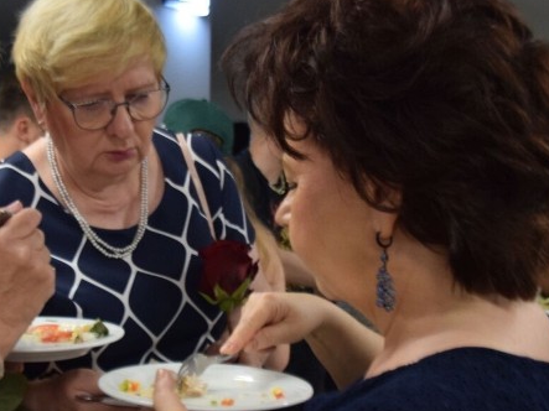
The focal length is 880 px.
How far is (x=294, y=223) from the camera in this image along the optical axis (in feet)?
3.15

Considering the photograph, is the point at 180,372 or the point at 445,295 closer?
the point at 445,295

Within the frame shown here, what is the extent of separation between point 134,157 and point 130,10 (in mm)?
251

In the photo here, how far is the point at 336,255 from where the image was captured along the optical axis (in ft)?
3.09

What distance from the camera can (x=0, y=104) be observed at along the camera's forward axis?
3289 millimetres

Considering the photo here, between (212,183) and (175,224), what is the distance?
15 centimetres

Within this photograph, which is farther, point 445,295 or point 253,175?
point 253,175

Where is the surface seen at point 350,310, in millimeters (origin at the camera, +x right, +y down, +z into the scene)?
(259, 363, 3066)

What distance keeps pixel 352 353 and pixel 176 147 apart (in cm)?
54

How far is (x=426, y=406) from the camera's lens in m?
0.75

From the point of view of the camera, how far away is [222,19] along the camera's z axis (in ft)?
31.1

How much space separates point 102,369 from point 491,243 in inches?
29.3

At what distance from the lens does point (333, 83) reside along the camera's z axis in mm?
865

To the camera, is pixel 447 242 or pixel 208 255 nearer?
pixel 447 242

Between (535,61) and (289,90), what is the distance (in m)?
0.24

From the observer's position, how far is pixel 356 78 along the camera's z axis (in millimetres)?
853

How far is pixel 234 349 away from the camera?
1.34m

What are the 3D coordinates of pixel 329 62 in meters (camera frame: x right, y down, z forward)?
(0.05, -0.14, 0.87)

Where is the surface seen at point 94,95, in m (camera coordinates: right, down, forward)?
(-0.31, -0.19, 1.48)

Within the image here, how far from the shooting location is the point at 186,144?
1691mm

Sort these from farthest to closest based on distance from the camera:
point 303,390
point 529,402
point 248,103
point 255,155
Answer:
1. point 255,155
2. point 303,390
3. point 248,103
4. point 529,402

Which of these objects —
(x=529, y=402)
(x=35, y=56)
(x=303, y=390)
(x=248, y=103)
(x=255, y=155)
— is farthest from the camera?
(x=255, y=155)

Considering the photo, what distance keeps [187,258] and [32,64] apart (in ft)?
1.40
